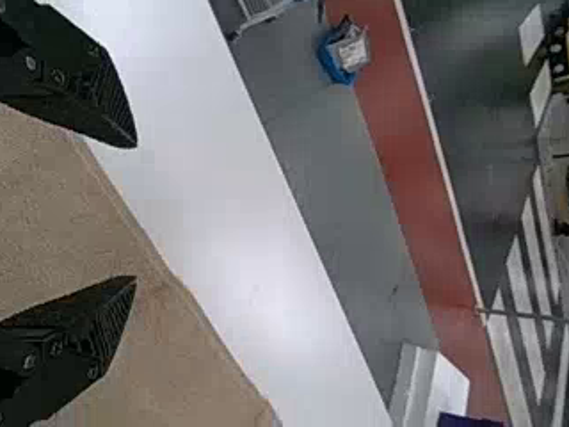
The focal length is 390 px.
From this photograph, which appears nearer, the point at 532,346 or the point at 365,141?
the point at 365,141

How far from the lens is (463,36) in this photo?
3.56m

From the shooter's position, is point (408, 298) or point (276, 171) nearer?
point (276, 171)

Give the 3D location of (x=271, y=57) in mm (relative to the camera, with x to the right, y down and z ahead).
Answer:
(-57, -656, 1615)

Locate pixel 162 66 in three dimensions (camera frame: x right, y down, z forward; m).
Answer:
(-0.110, -0.133, 0.344)

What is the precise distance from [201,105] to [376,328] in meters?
2.01

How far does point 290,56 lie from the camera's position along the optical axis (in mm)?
1716

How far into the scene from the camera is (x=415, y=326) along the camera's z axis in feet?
8.22

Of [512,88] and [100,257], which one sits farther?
[512,88]

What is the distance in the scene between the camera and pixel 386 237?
2.28 metres

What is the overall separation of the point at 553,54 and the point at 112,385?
908.7 cm

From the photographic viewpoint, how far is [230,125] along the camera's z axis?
39.7 cm

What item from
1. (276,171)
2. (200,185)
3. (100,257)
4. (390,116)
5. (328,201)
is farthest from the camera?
(390,116)

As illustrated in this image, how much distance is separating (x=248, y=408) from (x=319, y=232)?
55.68 inches

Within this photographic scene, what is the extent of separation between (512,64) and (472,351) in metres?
3.73

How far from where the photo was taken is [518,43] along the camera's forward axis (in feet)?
17.16

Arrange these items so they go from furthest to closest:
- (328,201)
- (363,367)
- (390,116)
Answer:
(390,116)
(328,201)
(363,367)

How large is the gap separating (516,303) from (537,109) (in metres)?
3.37

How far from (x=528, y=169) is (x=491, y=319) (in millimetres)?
2615

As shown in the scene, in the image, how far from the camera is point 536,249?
5293mm

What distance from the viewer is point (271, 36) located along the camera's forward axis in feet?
5.32

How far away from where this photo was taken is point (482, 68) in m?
3.94

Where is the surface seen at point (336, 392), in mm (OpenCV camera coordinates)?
(70, 238, 514)
